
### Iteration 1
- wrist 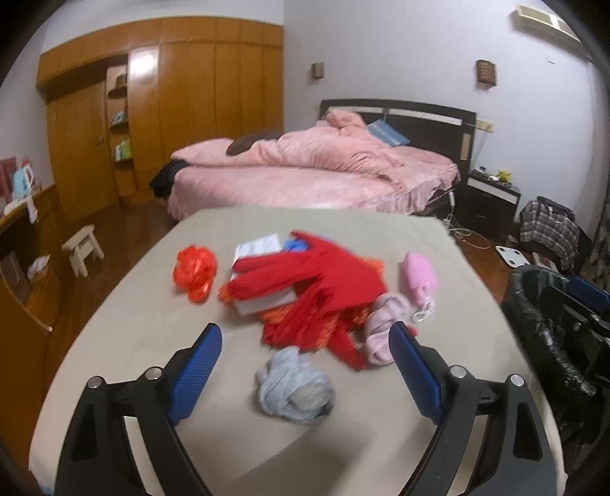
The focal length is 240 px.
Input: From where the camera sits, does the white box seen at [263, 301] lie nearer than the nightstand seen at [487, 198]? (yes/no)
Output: Yes

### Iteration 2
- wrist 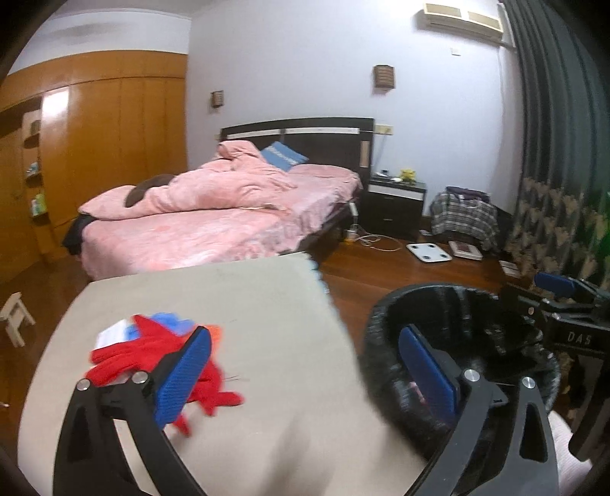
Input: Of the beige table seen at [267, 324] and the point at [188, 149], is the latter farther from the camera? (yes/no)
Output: Yes
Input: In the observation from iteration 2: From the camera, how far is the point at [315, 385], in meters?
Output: About 0.248 m.
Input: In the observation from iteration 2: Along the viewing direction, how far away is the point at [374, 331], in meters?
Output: Looks like 0.293 m.
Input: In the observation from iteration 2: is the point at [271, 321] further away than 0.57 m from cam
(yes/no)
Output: No
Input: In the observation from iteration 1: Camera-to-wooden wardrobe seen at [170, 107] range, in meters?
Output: Its depth is about 2.057 m.
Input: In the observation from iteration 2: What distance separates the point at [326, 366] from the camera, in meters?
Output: Approximately 0.274 m.
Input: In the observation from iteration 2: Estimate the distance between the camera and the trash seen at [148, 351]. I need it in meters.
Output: Approximately 0.204 m.
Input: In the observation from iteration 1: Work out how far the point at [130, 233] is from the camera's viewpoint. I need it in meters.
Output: I'd say 1.654 m.
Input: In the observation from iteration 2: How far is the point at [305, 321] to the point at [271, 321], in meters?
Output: My estimate is 0.052 m.
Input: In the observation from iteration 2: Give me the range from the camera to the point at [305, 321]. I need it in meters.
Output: Somewhere near 0.349 m.
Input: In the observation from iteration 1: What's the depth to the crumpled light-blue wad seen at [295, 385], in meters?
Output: Looks like 0.141 m.
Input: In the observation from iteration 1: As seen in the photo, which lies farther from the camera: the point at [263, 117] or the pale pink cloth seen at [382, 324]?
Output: Probably the point at [263, 117].
